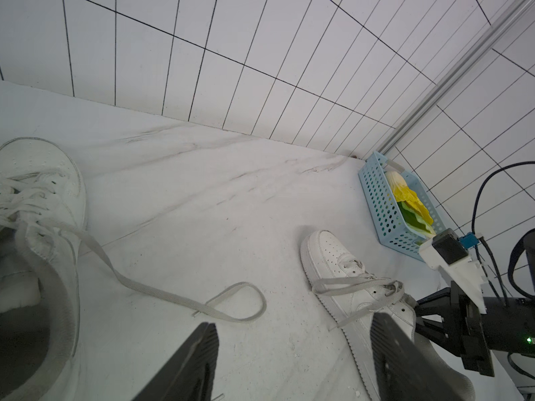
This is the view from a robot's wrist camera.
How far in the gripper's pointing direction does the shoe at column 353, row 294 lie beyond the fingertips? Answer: 6.8 inches
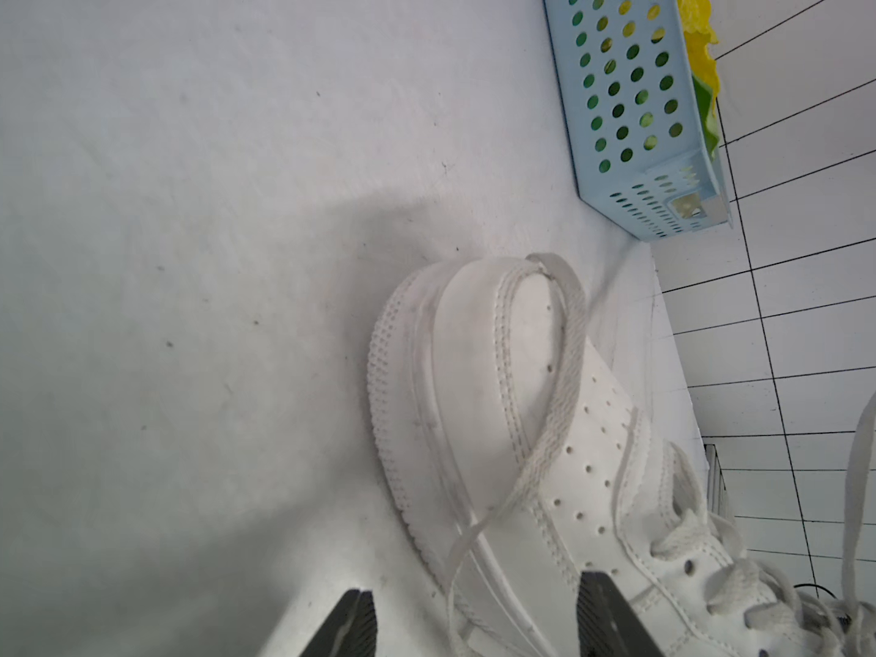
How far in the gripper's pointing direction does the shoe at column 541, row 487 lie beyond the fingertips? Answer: 0.8 inches
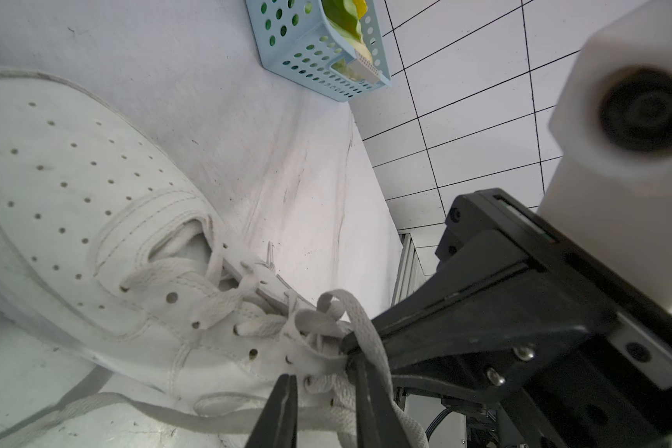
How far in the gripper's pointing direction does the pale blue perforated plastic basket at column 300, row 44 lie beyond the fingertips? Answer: 8.7 inches
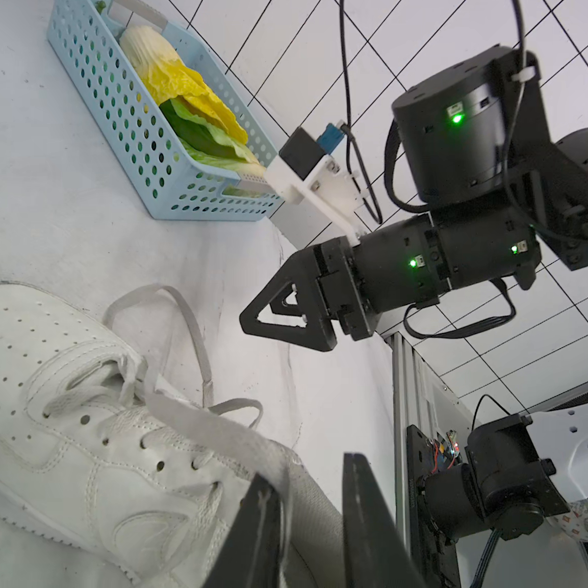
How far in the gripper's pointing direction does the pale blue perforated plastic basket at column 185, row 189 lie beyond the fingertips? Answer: 10.7 inches
